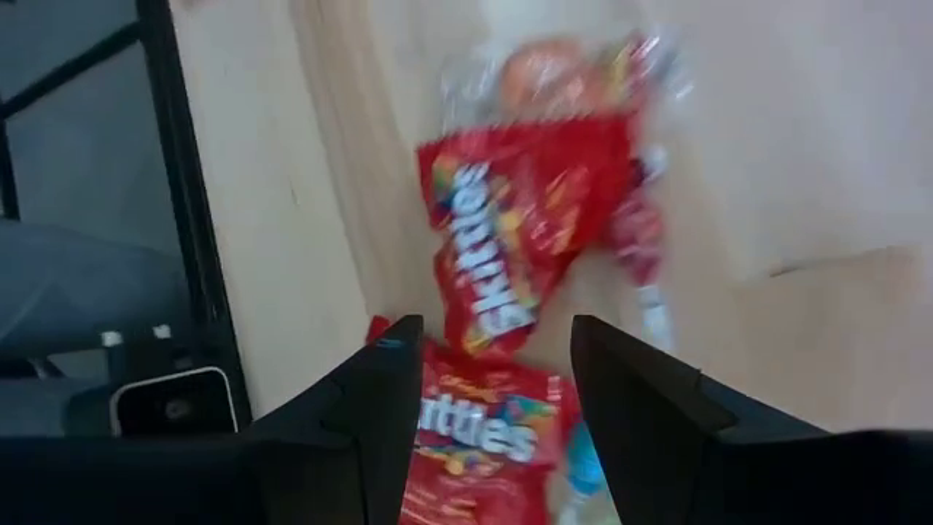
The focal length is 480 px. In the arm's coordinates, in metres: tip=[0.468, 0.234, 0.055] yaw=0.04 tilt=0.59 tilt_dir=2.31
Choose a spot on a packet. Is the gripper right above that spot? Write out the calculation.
Packet: at (526, 183)
Spot straight below the gripper: (557, 327)
Error right in the image ≈ -0.003 m
Error up in the image ≈ 0.043 m
Image right, in the arm's axes = (cos(yaw), sin(yaw)) = (cos(0.04), sin(0.04)) = (0.999, 0.040)
Image up, in the arm's axes = (-sin(yaw), cos(yaw)) = (-0.040, 0.999)
Move = error right × image right + error up × image up = -0.003 × (0.999, 0.040) + 0.043 × (-0.040, 0.999) = (-0.005, 0.043) m
Goal = tip + move = (0.468, 0.234) + (-0.005, 0.043) = (0.463, 0.277) m
Length of the move = √((-0.005)² + 0.043²) = 0.043 m
Lined up (within 0.02 m)? 0.043 ≥ 0.02, so no
